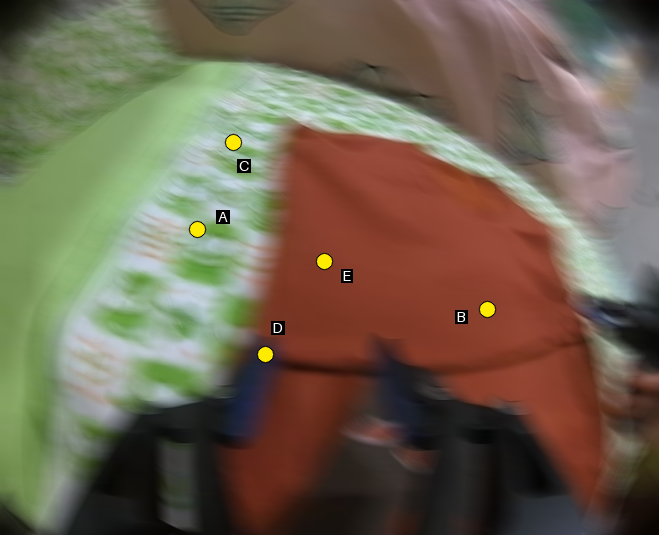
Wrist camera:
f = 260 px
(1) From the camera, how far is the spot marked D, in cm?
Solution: 10.3
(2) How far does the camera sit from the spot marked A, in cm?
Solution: 15.5
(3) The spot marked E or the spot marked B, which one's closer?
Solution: spot marked E
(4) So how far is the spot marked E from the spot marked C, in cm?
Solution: 14.9
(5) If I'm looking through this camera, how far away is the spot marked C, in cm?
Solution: 20.7
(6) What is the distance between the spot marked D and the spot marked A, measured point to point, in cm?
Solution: 10.1
